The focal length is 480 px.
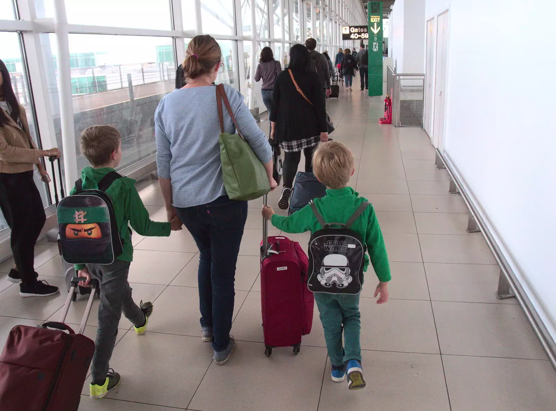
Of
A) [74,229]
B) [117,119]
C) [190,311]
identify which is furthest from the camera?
[117,119]

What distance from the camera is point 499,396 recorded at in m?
2.12

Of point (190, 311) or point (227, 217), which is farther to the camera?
point (190, 311)

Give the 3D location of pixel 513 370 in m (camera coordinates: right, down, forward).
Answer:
(1.12, 0.79, 2.28)

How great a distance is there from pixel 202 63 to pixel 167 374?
1.51 meters

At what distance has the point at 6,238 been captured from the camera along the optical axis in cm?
385

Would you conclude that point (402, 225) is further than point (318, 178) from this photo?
Yes

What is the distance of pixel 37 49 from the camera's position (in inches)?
166

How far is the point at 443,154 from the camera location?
18.8ft

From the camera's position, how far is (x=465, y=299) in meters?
2.95

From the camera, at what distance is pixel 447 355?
2.42 m

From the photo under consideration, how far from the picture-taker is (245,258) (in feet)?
12.2

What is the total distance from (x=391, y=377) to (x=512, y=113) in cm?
174

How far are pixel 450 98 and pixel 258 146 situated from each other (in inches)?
155

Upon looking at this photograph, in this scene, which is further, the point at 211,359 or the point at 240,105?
the point at 211,359

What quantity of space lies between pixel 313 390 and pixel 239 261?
5.18ft

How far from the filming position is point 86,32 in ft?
15.9

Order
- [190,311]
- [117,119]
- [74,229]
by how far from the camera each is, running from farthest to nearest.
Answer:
[117,119] > [190,311] > [74,229]

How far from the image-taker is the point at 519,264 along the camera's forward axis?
9.20 ft

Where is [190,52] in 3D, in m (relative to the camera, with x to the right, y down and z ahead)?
(-0.37, -0.66, 2.04)

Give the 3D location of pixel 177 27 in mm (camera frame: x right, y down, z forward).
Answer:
(-1534, -2725, 7320)

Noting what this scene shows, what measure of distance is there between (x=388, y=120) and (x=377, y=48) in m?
6.49

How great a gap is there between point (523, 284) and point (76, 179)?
386 centimetres
